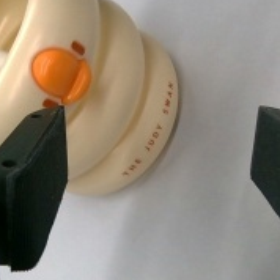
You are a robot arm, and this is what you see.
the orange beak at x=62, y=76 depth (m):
0.114
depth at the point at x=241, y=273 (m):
0.146
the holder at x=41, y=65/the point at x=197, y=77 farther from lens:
point at x=197, y=77
